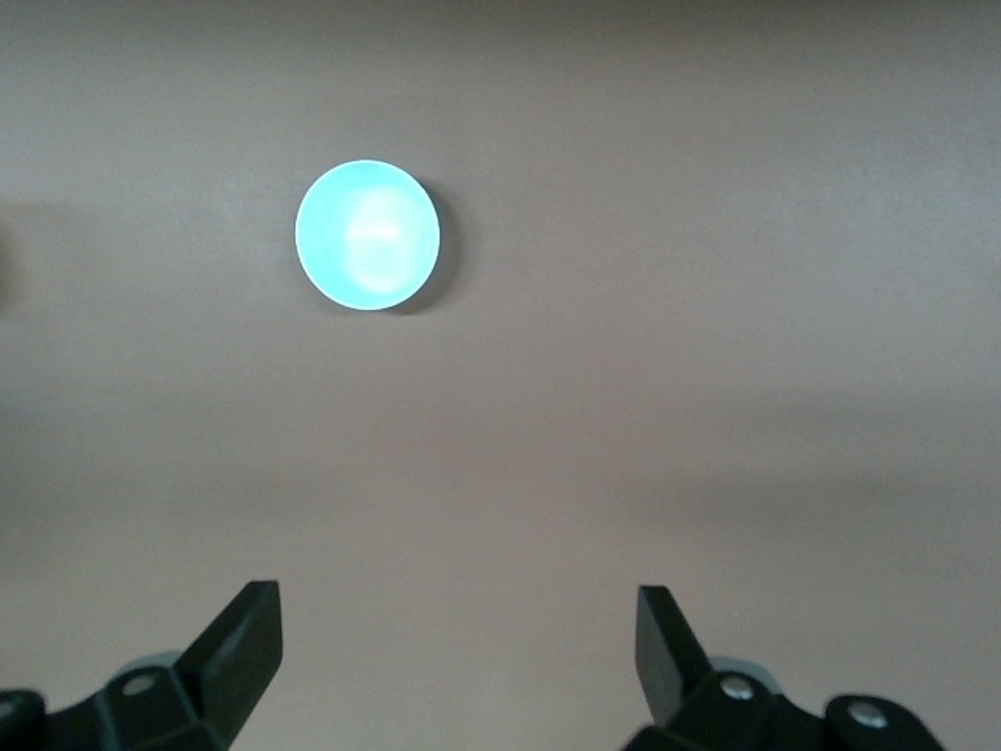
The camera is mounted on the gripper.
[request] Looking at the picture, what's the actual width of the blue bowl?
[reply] 4.7 inches
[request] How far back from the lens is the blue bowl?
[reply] 20.9 inches
